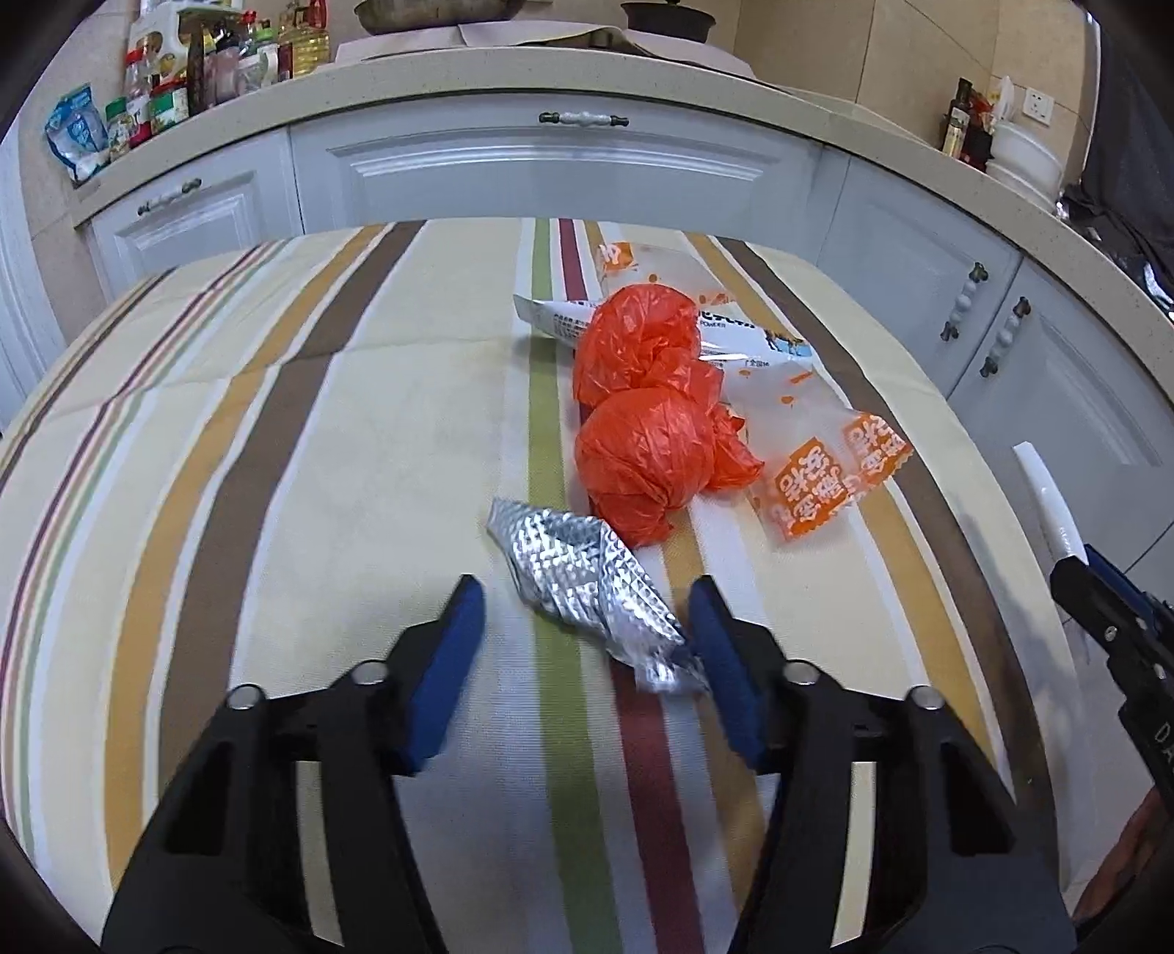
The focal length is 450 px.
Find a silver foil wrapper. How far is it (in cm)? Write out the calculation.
Location: (572, 568)
Edge pixels: (576, 626), (631, 552)
Size in pixels = sqrt((631 - 576)^2 + (626 - 552)^2) = 92 px
Actual size: about 2.4 cm
Distance from the camera = focal length * actual size / size in pixels = 450 * 2.4 / 92 = 11.7 cm
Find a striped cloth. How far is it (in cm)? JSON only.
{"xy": [258, 472], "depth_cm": 14.2}
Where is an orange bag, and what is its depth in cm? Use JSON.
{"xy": [658, 439], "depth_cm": 11.4}
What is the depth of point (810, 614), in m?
0.13
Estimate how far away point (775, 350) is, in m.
0.18
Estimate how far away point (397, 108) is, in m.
0.38
